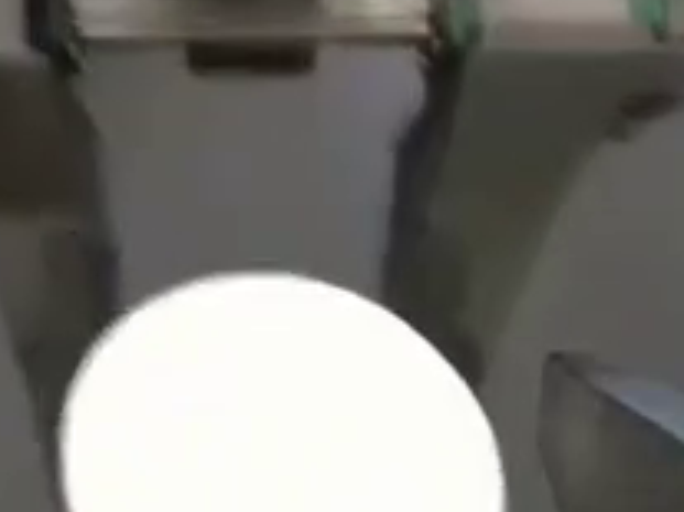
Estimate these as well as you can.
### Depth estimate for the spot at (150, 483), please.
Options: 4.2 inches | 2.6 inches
4.2 inches

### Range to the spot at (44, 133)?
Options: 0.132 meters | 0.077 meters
0.132 meters

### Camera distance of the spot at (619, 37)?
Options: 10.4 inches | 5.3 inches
5.3 inches

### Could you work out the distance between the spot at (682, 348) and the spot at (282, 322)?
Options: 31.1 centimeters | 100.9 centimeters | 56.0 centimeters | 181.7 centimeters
31.1 centimeters

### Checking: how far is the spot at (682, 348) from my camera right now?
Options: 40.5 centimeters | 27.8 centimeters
40.5 centimeters

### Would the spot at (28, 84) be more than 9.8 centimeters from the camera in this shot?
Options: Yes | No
Yes

